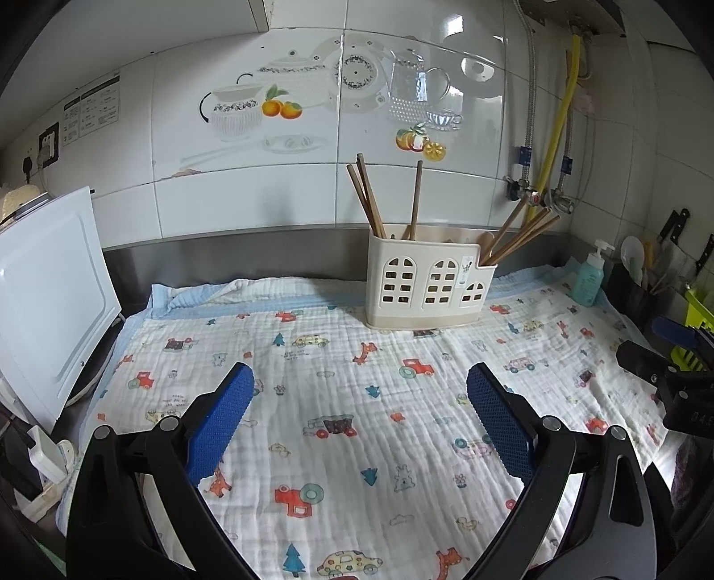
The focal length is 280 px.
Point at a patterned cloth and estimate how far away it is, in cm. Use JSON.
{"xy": [360, 464], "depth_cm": 22.4}
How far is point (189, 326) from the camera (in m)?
0.374
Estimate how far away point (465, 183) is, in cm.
48.9
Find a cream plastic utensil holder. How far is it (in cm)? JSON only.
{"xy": [427, 283], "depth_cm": 37.2}
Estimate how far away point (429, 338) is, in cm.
39.4
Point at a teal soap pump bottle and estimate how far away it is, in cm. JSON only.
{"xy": [591, 275], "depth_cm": 46.2}
